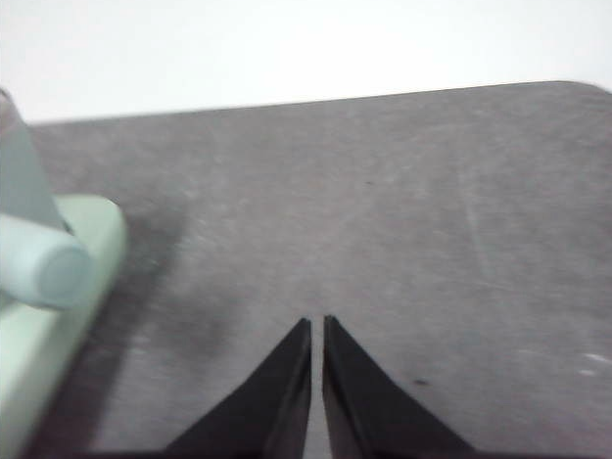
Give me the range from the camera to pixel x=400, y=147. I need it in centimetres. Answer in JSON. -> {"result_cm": 51}
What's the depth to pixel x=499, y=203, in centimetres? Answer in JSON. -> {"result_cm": 39}
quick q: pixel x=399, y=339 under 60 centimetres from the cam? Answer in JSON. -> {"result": true}
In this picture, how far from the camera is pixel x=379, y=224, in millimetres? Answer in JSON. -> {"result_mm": 381}
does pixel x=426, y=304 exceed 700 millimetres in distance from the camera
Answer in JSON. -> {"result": false}
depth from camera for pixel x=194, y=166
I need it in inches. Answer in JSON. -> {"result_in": 20}
